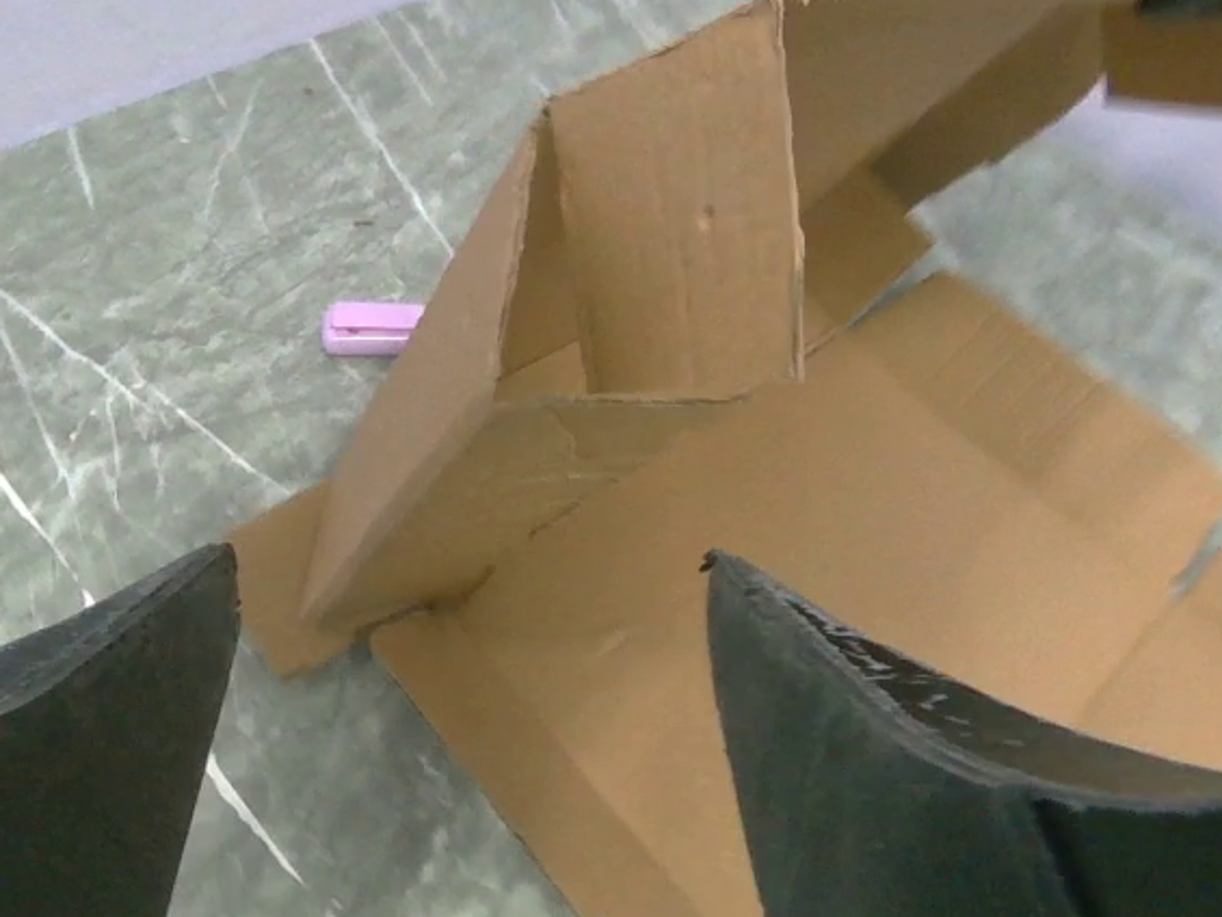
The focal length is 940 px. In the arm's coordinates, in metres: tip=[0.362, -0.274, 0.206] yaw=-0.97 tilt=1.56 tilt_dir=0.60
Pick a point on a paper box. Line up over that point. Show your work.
Paper box: pixel (647, 407)
Where the gripper would land: (419, 878)
Offset right in the image ≈ 0.034 m
Offset up in the image ≈ 0.040 m
Image right, in the arm's axes = (cos(yaw), sin(yaw)) = (cos(-0.97), sin(-0.97)) = (0.565, -0.825)
Image up, in the arm's axes = (-sin(yaw), cos(yaw)) = (0.825, 0.565)
Move = offset right * image right + offset up * image up = 0.034 * (0.565, -0.825) + 0.040 * (0.825, 0.565) = (0.052, -0.005) m
New position = tip + move = (0.362, -0.274) + (0.052, -0.005) = (0.414, -0.279) m
Length of the move = sqrt(0.052^2 + (-0.005)^2) = 0.052 m
Already lined up (within 0.02 m)? 0.052 >= 0.02, so no
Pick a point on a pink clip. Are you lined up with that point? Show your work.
Pink clip: pixel (366, 327)
Where the gripper would land: (419, 878)
Offset right in the image ≈ -0.039 m
Offset up in the image ≈ 0.214 m
Image right, in the arm's axes = (cos(yaw), sin(yaw)) = (cos(-0.97), sin(-0.97)) = (0.565, -0.825)
Image up, in the arm's axes = (-sin(yaw), cos(yaw)) = (0.825, 0.565)
Move = offset right * image right + offset up * image up = -0.039 * (0.565, -0.825) + 0.214 * (0.825, 0.565) = (0.155, 0.153) m
New position = tip + move = (0.362, -0.274) + (0.155, 0.153) = (0.517, -0.121) m
Length of the move = sqrt(0.155^2 + 0.153^2) = 0.218 m
Lined up (within 0.02 m)? 0.218 >= 0.02, so no
